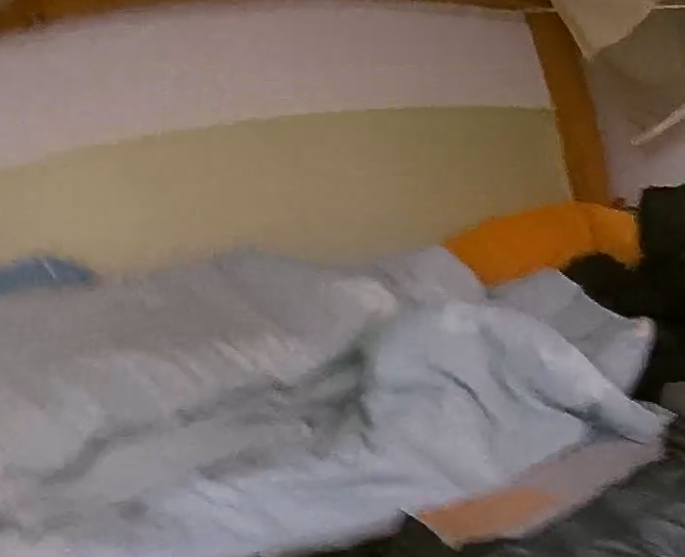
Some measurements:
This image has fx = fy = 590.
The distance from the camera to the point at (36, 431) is 54.6 cm.
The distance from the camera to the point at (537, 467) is 60.3 cm.
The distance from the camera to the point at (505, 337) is 70.4 cm.
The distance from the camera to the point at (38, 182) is 99.6 cm.
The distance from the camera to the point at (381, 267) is 96.3 cm.
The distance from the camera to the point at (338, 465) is 54.4 cm.
